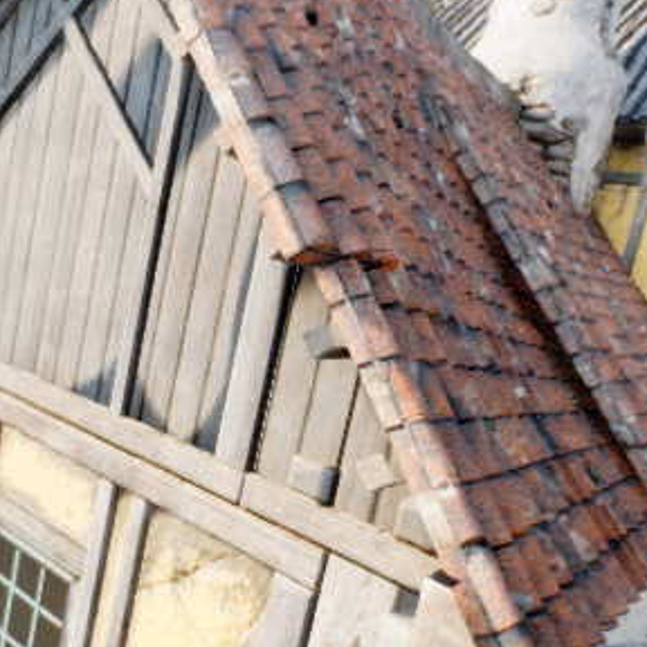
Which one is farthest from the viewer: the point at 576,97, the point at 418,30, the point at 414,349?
the point at 576,97

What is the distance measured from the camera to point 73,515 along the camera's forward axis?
2943 mm

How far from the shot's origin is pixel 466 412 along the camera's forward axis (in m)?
2.31

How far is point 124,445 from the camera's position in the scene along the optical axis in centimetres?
276

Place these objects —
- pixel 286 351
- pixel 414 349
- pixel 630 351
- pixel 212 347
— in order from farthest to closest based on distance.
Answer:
pixel 630 351 → pixel 212 347 → pixel 286 351 → pixel 414 349

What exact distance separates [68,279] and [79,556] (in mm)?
1200

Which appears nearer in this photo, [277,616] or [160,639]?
[277,616]

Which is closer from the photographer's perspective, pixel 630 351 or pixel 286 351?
pixel 286 351

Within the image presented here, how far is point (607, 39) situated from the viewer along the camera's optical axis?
757cm

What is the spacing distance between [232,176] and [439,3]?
10.4 m

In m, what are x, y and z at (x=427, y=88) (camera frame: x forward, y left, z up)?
(4.44, -0.57, 1.36)

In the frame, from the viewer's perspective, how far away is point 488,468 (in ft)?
7.38

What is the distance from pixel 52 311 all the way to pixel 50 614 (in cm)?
136

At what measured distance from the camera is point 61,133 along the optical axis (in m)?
3.15

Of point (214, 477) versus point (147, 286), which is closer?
point (214, 477)

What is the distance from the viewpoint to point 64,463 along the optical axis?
2991mm

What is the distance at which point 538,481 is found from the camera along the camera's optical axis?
8.29ft

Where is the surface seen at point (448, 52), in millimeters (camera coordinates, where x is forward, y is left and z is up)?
(5869, -899, 2063)

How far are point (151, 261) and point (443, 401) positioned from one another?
1.27 meters

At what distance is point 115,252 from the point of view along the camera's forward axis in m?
2.92

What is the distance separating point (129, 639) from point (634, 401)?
279 cm

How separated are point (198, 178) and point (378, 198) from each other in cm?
67

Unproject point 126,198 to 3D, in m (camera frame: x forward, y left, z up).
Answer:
(2.90, 0.82, 0.51)
